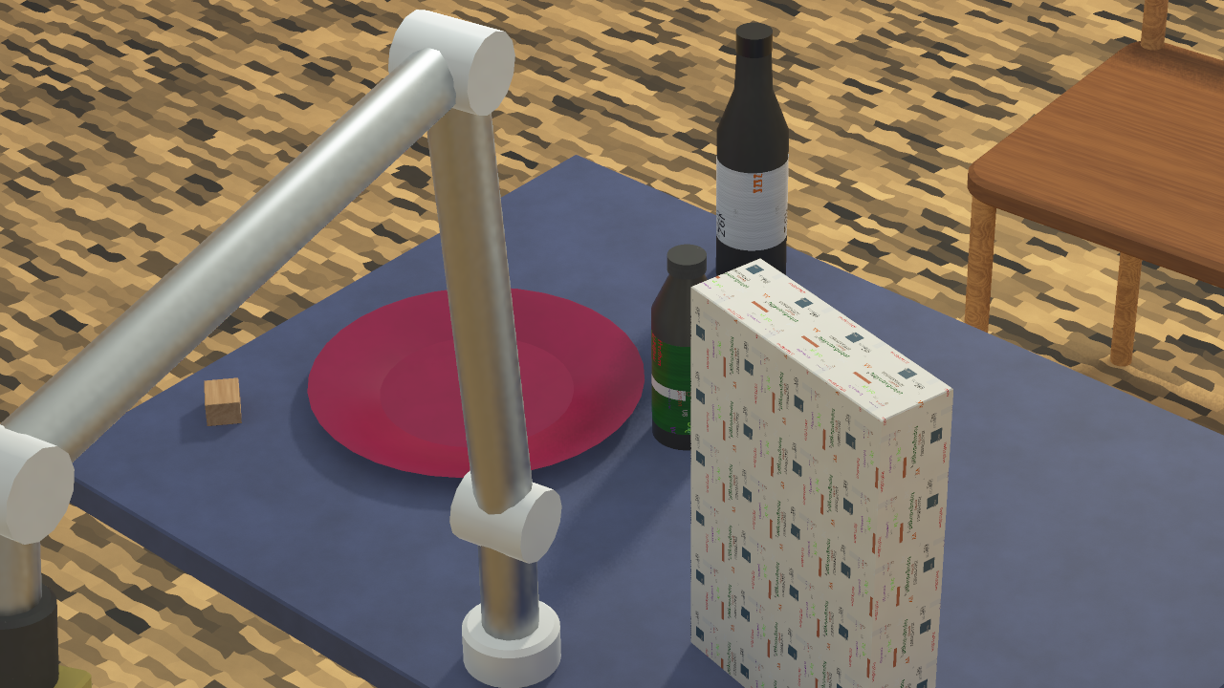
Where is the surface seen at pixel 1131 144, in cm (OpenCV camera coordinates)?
(59.1, -22.7, 330.9)

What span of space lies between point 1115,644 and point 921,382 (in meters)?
0.359

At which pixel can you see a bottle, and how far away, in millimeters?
(752, 161), 2389 millimeters

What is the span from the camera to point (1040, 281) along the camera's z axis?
12.874ft

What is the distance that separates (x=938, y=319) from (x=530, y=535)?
0.578 meters

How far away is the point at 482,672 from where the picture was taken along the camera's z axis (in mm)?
2030

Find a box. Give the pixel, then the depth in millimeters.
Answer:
(812, 491), 1870 millimeters

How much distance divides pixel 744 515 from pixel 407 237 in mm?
2141

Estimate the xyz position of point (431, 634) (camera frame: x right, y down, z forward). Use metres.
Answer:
(-0.129, 0.208, 2.087)

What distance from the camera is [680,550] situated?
216.4 cm

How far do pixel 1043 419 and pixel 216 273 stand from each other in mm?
906

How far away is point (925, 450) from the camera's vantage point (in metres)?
1.816

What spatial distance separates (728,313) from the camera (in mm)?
1880

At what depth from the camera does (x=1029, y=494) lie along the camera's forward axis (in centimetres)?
221.5

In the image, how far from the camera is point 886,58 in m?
4.456

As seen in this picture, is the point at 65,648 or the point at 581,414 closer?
the point at 581,414

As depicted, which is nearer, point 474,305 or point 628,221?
point 474,305

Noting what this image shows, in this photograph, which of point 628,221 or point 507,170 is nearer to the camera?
point 628,221

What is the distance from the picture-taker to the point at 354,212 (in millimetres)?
4101
